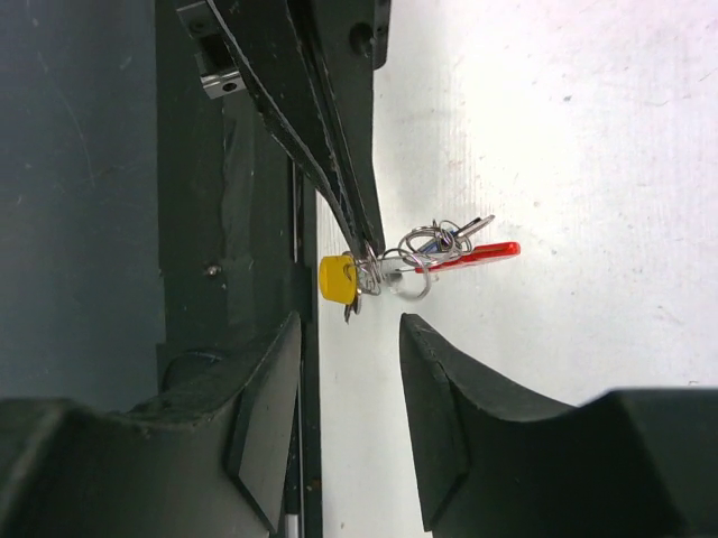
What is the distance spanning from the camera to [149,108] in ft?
1.42

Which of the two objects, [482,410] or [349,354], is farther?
[349,354]

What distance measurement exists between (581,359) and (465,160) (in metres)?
0.20

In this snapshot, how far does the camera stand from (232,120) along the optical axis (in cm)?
41.8

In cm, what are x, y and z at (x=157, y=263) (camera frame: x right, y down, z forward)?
(-19.4, -0.3, 42.9)

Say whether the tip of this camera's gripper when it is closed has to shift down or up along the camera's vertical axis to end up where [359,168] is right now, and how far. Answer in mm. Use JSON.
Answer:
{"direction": "up", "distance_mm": 53}

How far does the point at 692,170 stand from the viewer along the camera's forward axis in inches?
14.13

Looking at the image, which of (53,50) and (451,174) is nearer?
(451,174)

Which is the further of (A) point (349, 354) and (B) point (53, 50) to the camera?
(B) point (53, 50)

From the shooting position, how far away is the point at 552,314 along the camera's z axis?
37.4 cm

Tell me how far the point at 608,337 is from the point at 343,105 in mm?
331

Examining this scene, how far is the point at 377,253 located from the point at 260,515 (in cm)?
10.8

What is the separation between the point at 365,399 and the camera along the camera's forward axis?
398 millimetres

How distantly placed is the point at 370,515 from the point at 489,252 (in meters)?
0.30

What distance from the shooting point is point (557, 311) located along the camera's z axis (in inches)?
14.71

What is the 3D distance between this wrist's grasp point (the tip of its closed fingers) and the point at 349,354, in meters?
0.26

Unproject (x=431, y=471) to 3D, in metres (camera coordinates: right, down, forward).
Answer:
(0.016, 0.043, 0.093)

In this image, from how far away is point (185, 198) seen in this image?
425mm

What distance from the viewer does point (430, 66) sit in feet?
1.28

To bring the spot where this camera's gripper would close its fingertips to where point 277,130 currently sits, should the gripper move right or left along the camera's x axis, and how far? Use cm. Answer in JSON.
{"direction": "left", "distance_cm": 3.1}

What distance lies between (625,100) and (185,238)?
410 mm

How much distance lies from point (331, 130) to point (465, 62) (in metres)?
0.29

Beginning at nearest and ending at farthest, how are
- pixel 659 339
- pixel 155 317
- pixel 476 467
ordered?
pixel 476 467
pixel 659 339
pixel 155 317

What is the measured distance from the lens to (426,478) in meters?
0.10

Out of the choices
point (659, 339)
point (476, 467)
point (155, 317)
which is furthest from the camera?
point (155, 317)

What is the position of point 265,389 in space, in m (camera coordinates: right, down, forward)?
(-0.019, 0.025, 0.092)

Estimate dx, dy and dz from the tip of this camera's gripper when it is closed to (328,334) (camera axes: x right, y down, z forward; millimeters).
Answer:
(-23, 42, 254)
